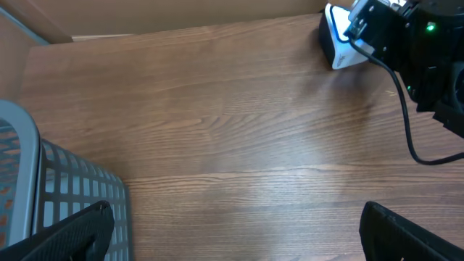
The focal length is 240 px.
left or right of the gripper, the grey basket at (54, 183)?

left

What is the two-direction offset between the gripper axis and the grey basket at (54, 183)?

left: 8.2 inches, down: 4.0 inches

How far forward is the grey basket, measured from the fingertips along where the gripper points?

5.7 inches

